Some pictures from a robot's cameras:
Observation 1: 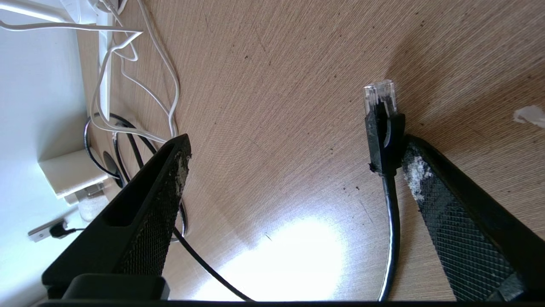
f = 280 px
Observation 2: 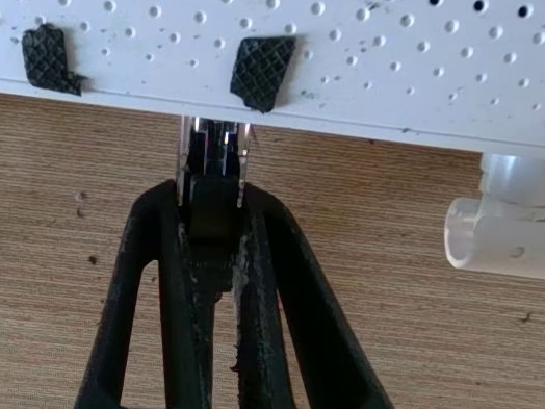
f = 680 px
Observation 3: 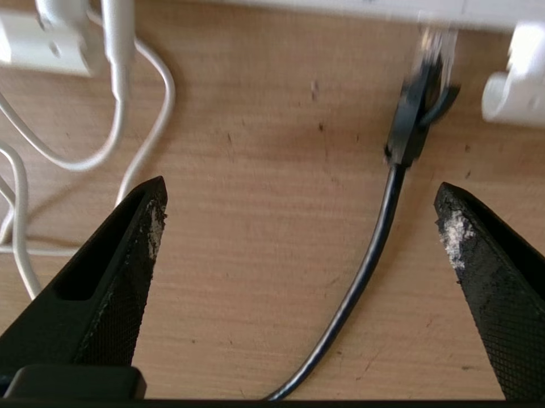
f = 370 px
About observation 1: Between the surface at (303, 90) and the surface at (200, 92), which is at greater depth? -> surface at (200, 92)
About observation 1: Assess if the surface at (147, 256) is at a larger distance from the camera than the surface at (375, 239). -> No
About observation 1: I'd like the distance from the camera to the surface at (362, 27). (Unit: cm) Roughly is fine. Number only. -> 13
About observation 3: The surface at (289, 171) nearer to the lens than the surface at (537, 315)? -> No
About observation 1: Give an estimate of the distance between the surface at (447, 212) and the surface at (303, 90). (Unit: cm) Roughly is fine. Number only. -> 10
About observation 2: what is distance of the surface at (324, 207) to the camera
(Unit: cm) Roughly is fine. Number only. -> 16
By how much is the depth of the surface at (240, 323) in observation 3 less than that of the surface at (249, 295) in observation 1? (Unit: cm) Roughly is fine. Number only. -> 17
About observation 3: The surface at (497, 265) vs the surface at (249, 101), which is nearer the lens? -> surface at (497, 265)
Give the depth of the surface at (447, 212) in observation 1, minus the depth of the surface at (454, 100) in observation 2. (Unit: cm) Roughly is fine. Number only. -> -2
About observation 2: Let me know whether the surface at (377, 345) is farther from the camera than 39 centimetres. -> No
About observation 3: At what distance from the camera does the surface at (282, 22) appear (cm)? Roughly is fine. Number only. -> 13
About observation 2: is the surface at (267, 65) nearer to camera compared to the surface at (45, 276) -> Yes
